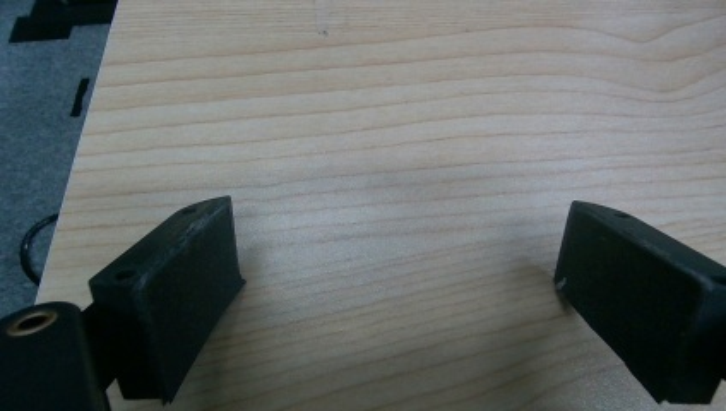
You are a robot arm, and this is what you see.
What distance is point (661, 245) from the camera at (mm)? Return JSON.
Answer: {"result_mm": 66}
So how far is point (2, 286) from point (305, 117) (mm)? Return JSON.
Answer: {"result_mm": 819}
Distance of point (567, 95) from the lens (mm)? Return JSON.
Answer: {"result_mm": 131}
